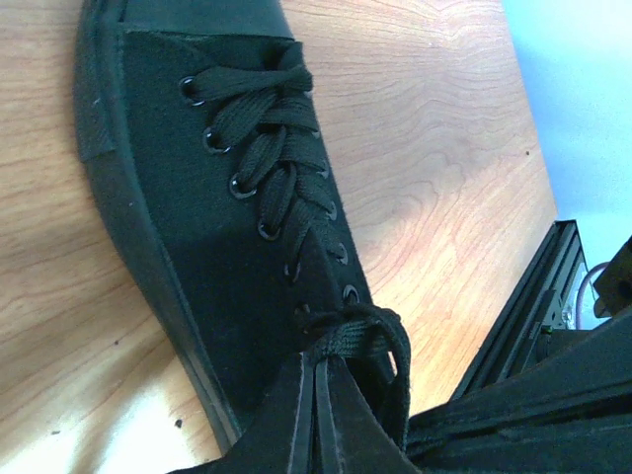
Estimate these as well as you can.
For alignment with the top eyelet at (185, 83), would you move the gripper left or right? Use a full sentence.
The side of the gripper that the top eyelet at (185, 83) is on is the left.
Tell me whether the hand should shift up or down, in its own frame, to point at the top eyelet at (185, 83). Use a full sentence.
For pointing at the top eyelet at (185, 83), the required vertical shift in the end effector's frame is up.
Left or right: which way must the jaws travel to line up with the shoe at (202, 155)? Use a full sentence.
To line up with the shoe at (202, 155), the gripper must shift left.
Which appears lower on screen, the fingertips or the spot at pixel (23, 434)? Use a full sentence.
In the frame, the spot at pixel (23, 434) appears lower than the fingertips.
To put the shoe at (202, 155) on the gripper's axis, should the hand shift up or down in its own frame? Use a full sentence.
For pointing at the shoe at (202, 155), the required vertical shift in the gripper frame is up.
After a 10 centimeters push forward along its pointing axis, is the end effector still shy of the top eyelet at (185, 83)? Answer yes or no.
No
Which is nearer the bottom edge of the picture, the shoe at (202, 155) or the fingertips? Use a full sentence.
The fingertips are closer to the bottom edge than the shoe at (202, 155).
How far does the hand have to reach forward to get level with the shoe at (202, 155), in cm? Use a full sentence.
Counting only the direction the gripper points, the shoe at (202, 155) is ahead of the jaw tips by 4.9 centimeters.
